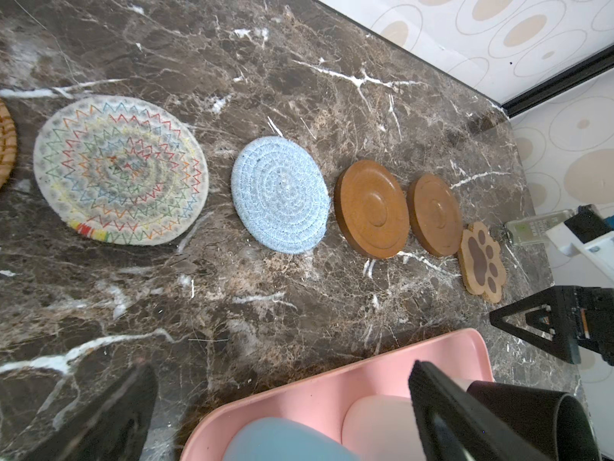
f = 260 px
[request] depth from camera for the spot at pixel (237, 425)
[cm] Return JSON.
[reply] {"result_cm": 18.1}
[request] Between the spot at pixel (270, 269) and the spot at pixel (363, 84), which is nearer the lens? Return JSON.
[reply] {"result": "spot at pixel (270, 269)"}
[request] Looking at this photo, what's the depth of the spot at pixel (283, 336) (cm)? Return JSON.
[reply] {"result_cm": 22.0}
